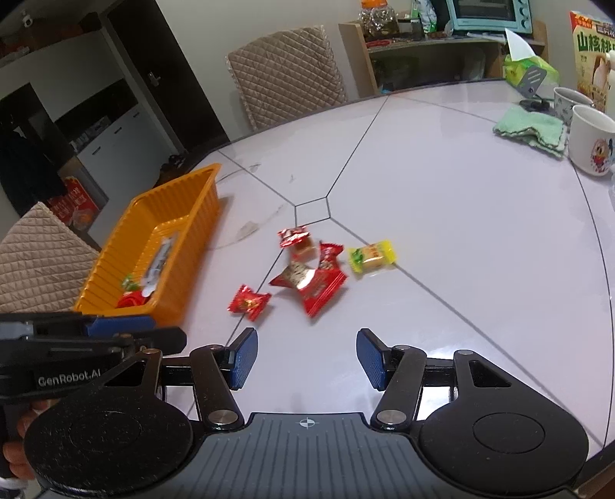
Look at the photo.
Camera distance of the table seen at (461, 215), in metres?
approx. 0.289 m

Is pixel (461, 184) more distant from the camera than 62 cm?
nope

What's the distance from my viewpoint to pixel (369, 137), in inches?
approx. 17.9 in

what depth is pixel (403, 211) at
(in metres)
approx. 0.321 m

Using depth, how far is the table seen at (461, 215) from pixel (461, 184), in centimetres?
approx. 5.8 cm

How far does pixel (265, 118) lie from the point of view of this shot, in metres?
approx. 1.126 m

